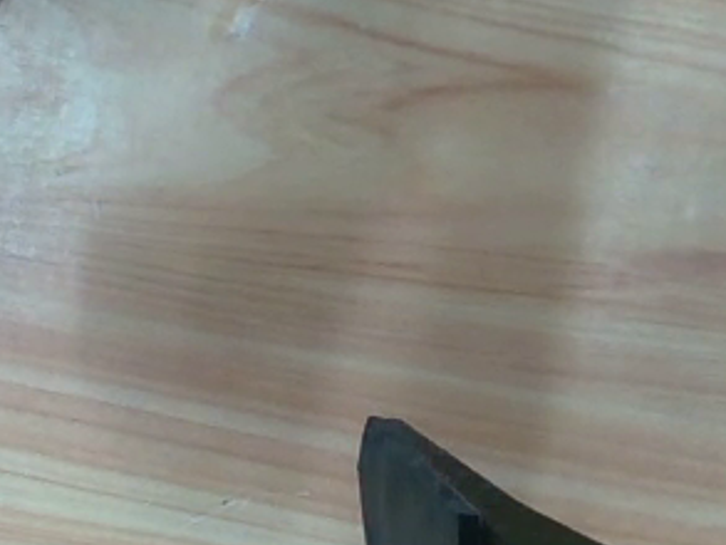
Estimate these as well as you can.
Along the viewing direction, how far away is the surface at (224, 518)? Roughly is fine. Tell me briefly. 20 cm or so.
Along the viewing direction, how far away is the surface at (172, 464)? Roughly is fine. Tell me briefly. 19 cm or so.
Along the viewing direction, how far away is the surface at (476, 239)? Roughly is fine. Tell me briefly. 18 cm or so.
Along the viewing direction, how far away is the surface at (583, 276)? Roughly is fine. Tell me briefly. 18 cm or so.
